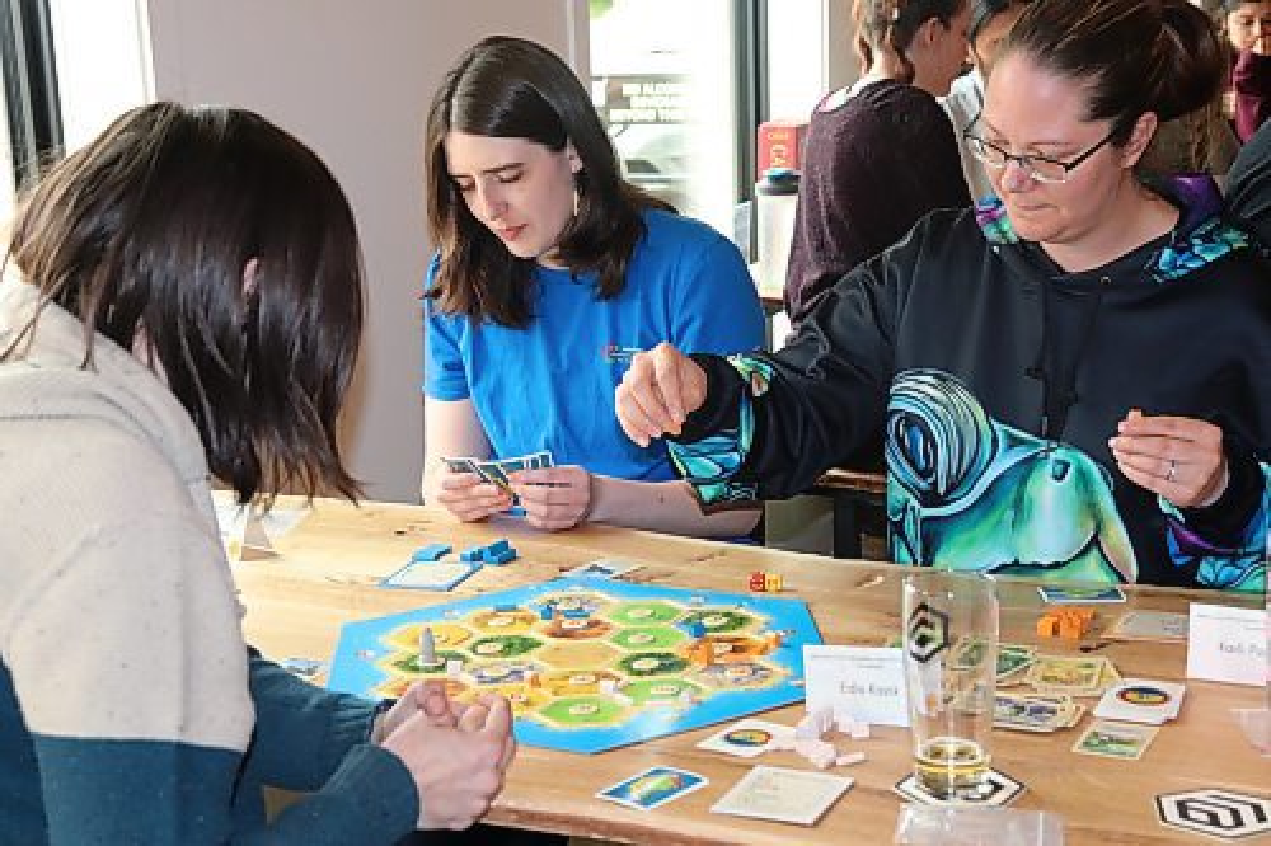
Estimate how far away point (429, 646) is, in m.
1.720
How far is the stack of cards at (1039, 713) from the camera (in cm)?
154.3
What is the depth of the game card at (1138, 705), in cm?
156.9
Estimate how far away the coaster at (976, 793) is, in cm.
139.0
